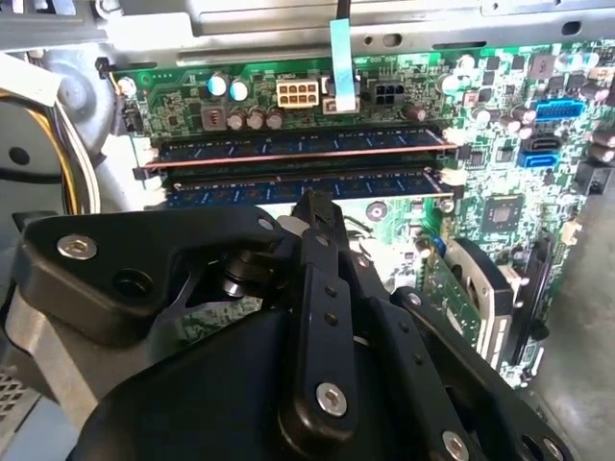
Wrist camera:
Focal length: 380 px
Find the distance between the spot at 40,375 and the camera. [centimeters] ~7.0 centimeters
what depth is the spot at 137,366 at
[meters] ~0.066 meters
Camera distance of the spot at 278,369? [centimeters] ~7.2 centimeters
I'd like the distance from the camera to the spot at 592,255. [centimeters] ~21.6 centimeters
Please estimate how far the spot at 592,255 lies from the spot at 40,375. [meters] ~0.259 meters
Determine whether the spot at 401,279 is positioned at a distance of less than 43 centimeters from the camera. yes
